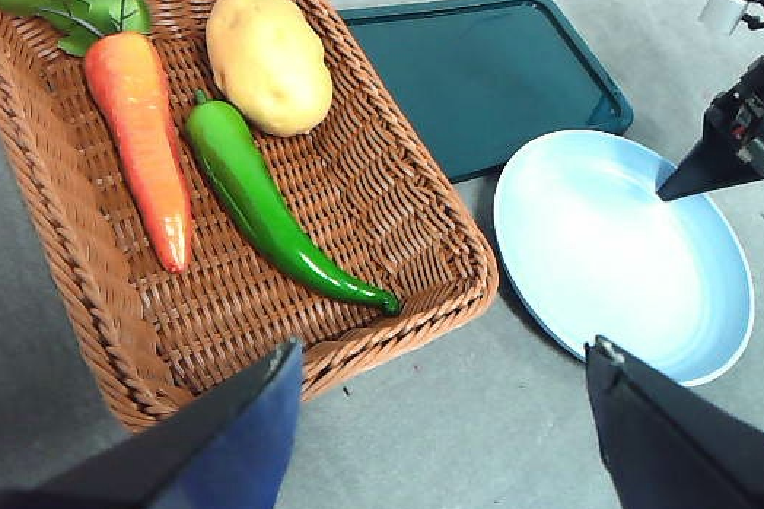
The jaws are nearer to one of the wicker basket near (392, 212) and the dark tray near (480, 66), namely the wicker basket.
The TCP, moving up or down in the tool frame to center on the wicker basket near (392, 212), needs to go 5.5 cm down.
